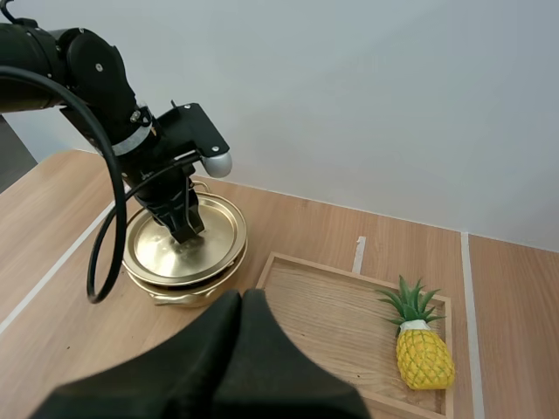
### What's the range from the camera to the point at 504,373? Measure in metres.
0.414 m

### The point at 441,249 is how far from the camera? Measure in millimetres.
545 mm

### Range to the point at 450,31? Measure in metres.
0.366 m

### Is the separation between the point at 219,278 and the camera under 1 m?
Yes

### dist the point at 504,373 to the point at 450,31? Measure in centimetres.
41.0 cm

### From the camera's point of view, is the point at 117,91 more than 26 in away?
No

